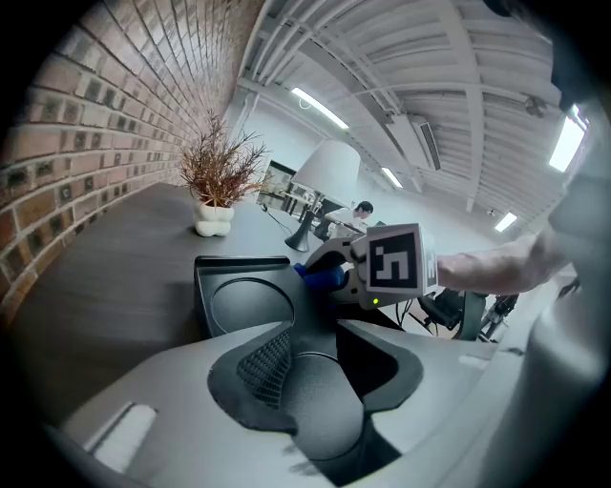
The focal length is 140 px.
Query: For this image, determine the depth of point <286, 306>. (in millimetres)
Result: 153 millimetres.
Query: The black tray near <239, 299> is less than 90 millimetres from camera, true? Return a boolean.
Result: false
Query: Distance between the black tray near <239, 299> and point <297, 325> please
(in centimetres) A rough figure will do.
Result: About 7 centimetres.
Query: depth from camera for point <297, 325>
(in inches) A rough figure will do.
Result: Its depth is about 6 inches.
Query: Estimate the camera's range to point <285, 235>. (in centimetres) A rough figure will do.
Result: Its depth is about 57 centimetres.
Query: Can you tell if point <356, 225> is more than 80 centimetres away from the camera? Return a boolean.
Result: true
